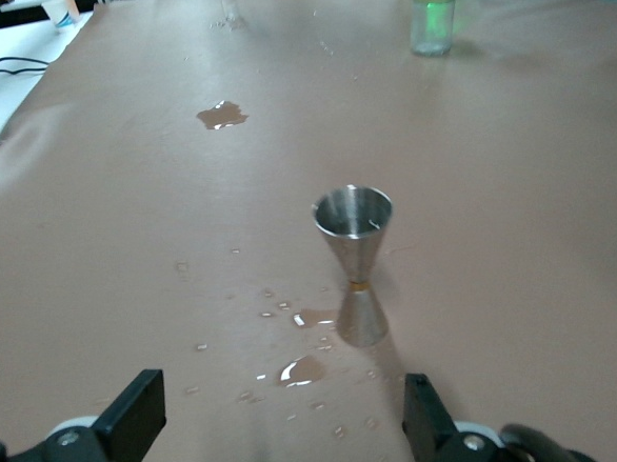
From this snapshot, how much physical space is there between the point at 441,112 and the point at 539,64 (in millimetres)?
217

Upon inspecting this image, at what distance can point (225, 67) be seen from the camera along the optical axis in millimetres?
834

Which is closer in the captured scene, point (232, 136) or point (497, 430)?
point (497, 430)

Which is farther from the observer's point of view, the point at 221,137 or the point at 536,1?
the point at 536,1

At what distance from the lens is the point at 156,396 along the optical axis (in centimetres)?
14.4

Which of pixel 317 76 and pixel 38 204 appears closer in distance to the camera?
pixel 38 204

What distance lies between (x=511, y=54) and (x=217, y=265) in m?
0.624

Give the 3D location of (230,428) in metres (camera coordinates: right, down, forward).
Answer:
(-0.054, 0.135, 0.274)

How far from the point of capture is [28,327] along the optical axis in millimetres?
368

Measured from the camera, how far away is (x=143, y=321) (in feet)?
1.170

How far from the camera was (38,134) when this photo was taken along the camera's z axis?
70.6cm

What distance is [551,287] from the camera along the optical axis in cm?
32.7

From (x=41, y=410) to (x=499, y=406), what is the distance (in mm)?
330

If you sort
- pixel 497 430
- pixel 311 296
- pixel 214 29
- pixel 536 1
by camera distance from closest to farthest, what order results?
pixel 497 430 < pixel 311 296 < pixel 536 1 < pixel 214 29

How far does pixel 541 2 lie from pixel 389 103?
55.8cm

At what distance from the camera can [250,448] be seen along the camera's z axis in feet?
0.863

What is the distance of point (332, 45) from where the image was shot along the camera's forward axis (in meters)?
0.850

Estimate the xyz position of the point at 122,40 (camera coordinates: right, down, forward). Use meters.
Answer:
(-0.508, -0.521, 1.120)

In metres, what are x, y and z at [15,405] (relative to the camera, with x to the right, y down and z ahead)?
(-0.225, 0.134, 0.309)

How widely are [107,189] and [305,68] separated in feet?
1.411

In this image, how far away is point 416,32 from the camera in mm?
735

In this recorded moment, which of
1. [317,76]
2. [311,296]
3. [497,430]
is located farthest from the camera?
[317,76]

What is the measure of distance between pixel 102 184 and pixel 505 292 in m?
0.498
